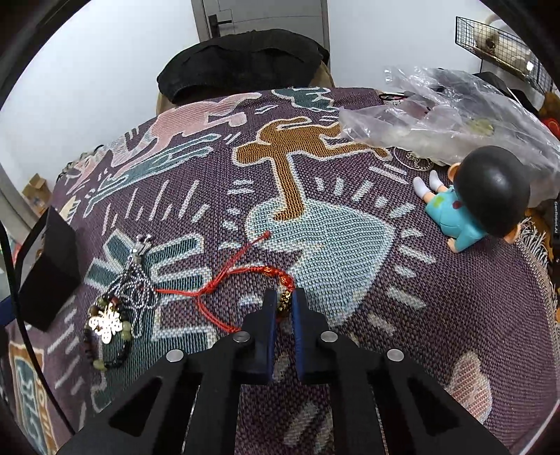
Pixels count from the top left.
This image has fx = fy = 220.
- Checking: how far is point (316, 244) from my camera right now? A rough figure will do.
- 15 centimetres
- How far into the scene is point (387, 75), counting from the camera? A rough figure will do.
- 21 centimetres
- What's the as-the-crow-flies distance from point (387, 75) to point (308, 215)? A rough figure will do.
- 25 centimetres
